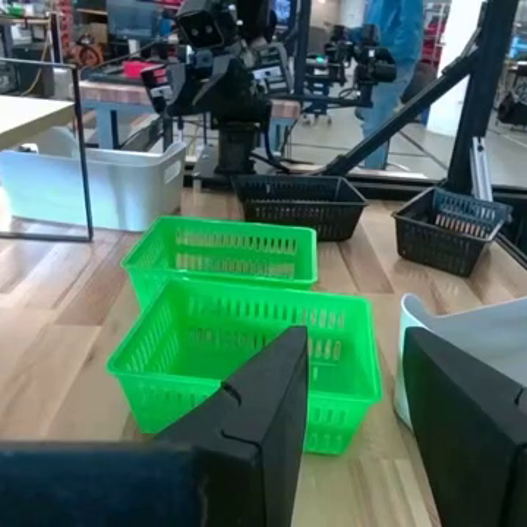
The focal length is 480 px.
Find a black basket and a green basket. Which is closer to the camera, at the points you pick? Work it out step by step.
Black basket: pixel (274, 207), depth ≈ 57.2 cm
Green basket: pixel (208, 322), depth ≈ 36.6 cm
Depths: 36.6 < 57.2
Closer to the camera: green basket
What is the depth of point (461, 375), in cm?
7.9
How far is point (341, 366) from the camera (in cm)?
36.8
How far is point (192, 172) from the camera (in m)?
0.732
